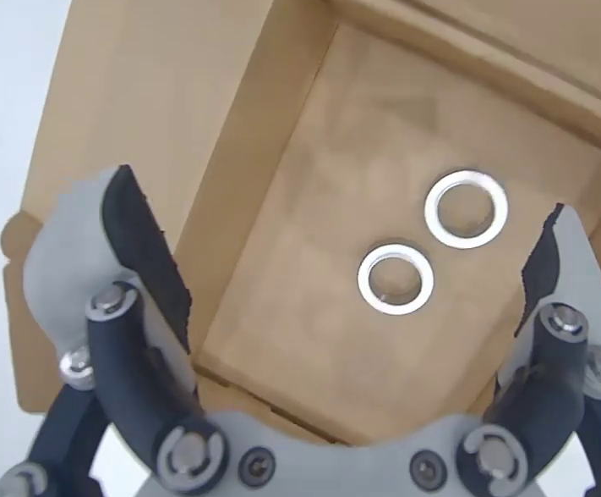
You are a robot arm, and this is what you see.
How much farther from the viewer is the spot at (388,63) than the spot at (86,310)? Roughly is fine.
roughly 15 cm
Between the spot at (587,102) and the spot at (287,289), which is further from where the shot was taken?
the spot at (287,289)
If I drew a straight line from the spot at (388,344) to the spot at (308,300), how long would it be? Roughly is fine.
roughly 7 cm
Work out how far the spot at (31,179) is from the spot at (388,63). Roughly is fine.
roughly 39 cm
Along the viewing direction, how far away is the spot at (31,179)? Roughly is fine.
roughly 43 cm
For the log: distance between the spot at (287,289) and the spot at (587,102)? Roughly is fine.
roughly 22 cm
